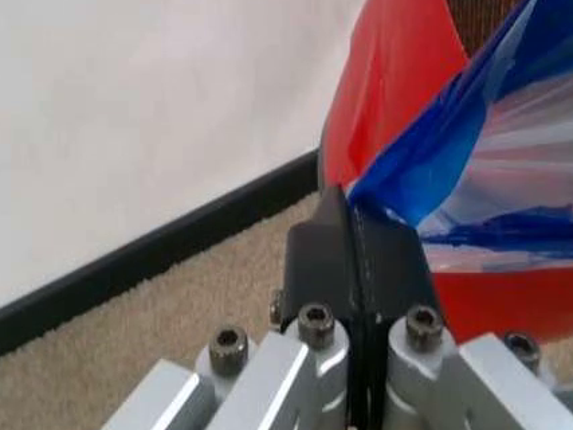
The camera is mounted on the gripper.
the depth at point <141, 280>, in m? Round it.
Point <141, 280> sits about 0.54 m away.
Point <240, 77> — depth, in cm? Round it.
Estimated at 46 cm.
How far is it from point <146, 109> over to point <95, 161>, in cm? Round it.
Somewhere around 7 cm.
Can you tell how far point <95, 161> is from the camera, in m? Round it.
Approximately 0.45 m.
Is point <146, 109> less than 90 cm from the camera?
Yes.
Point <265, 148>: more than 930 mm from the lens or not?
No.
